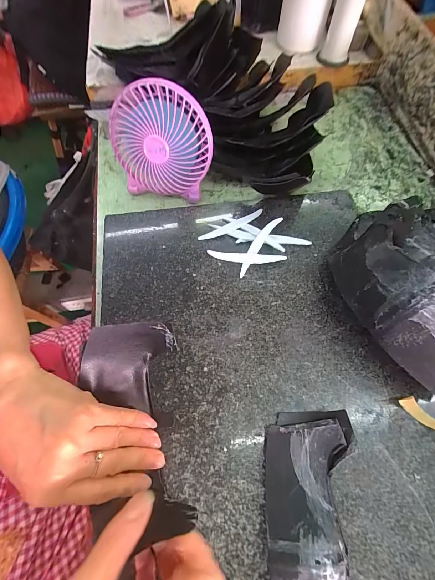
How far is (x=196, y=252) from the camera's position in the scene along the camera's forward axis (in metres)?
0.34

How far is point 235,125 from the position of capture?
0.43 metres

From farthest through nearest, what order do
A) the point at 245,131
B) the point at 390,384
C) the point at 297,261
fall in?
the point at 245,131 > the point at 297,261 > the point at 390,384

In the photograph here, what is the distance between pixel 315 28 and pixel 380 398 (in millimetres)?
678

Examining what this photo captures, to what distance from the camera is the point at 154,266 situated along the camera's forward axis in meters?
0.33

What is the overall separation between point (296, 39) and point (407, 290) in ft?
1.97

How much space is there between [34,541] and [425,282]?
0.43 meters

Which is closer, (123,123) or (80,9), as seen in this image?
(123,123)

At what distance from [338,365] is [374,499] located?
0.372 feet

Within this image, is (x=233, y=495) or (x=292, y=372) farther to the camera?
(x=292, y=372)

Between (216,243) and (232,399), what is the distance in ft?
0.60

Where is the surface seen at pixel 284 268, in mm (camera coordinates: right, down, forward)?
(80, -25, 329)

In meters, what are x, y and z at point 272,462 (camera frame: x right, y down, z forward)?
(0.049, 0.155, 0.247)

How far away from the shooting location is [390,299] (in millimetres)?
239

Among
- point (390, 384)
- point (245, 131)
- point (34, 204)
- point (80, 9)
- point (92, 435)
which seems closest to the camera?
point (92, 435)

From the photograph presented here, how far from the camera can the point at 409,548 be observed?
223mm

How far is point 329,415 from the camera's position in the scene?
0.25 m

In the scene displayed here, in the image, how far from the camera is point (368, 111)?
1.648ft

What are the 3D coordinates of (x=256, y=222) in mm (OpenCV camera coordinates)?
(51, -88, 356)

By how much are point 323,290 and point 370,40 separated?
509 millimetres

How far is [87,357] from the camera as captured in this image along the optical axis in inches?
8.50

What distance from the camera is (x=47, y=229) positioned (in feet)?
1.74
